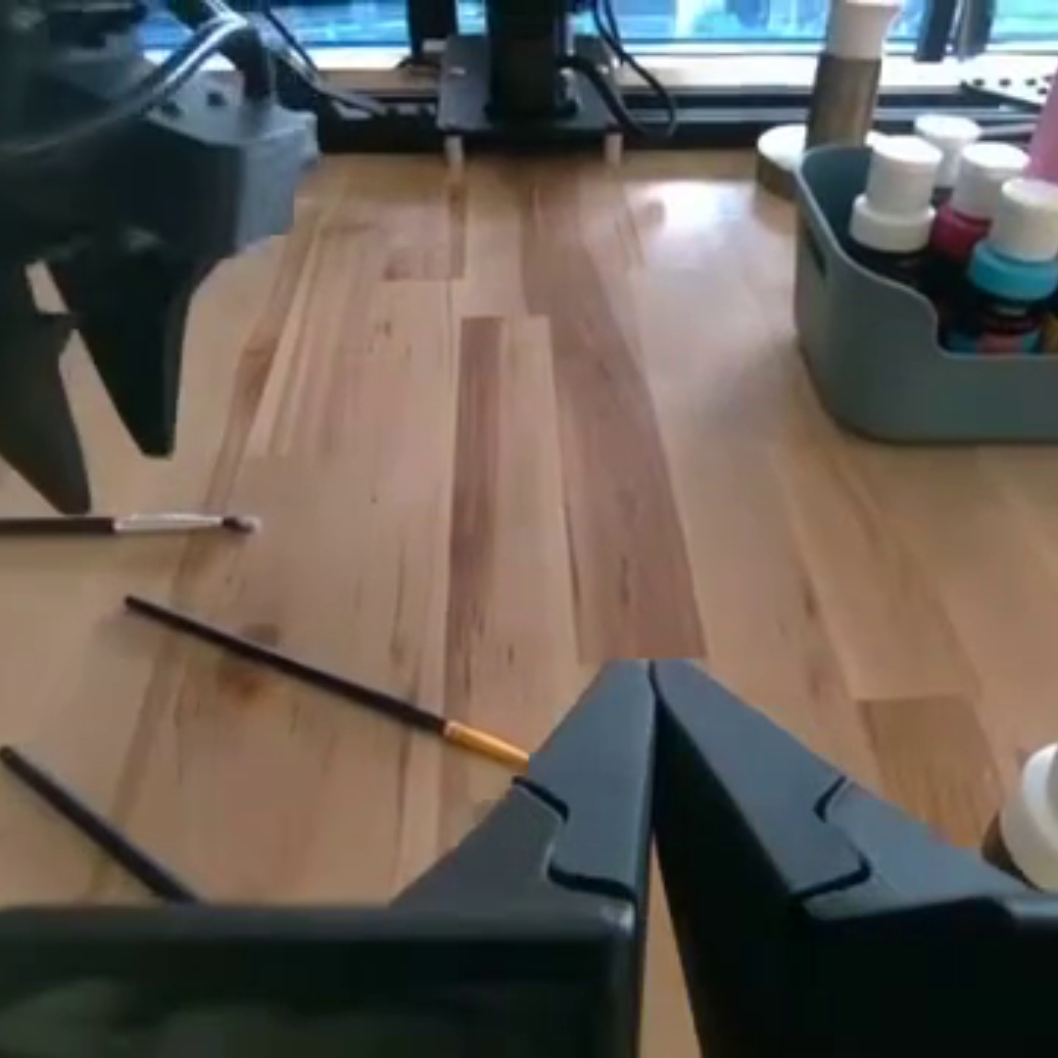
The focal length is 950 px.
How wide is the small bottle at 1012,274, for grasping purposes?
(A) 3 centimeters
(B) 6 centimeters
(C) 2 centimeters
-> A
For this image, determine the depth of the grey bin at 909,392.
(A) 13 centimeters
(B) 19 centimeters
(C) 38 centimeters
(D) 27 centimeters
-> C
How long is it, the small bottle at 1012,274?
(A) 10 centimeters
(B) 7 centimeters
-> B
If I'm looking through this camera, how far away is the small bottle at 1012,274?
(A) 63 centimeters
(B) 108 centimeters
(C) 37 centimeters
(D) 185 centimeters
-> C
